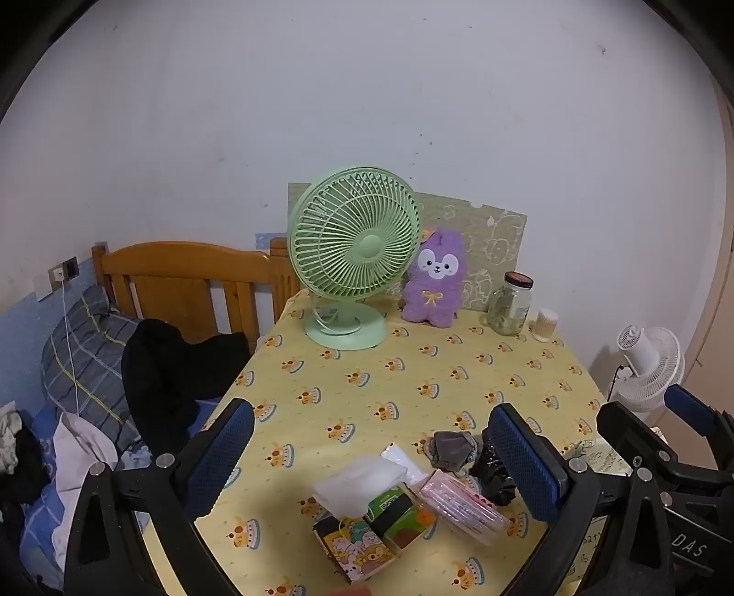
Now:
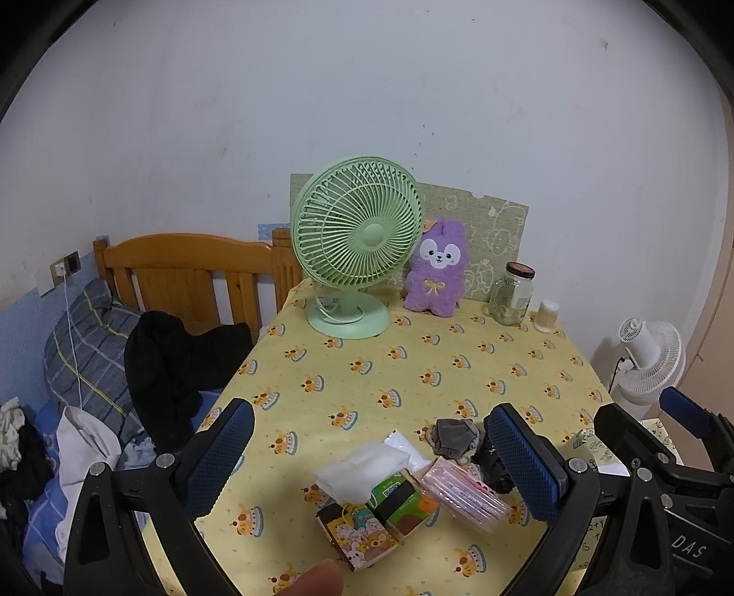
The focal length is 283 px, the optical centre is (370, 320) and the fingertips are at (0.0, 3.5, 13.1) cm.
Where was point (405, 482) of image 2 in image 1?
[402, 495]
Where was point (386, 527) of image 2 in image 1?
[383, 540]
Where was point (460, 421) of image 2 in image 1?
[458, 433]
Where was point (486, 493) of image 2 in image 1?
[485, 506]
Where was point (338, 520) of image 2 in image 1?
[335, 534]
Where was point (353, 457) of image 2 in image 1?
[350, 470]
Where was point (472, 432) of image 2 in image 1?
[470, 444]
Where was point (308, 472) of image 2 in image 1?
[305, 485]
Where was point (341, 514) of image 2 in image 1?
[338, 528]
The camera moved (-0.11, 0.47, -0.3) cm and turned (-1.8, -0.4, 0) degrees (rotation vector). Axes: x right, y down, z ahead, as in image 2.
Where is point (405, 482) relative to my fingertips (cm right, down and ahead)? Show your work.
Match in image 1: (402, 495)
Lens distortion: too large to triangulate
Depth ≈ 26.4 cm
Right of the camera ≈ 3.7 cm
Down from the camera ≈ 17.3 cm
Offset = (right, down, depth) - fingertips = (3.7, 17.3, 26.4) - (0.0, 3.5, 13.1) = (3.7, 13.8, 13.3) cm
Between the fingers? no
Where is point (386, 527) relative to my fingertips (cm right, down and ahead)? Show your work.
Match in image 1: (383, 540)
Lens distortion: too large to triangulate
Depth ≈ 22.6 cm
Right of the camera ≈ 1.6 cm
Down from the camera ≈ 20.6 cm
Offset = (right, down, depth) - fingertips = (1.6, 20.6, 22.6) - (0.0, 3.5, 13.1) = (1.6, 17.1, 9.5) cm
Between the fingers? no
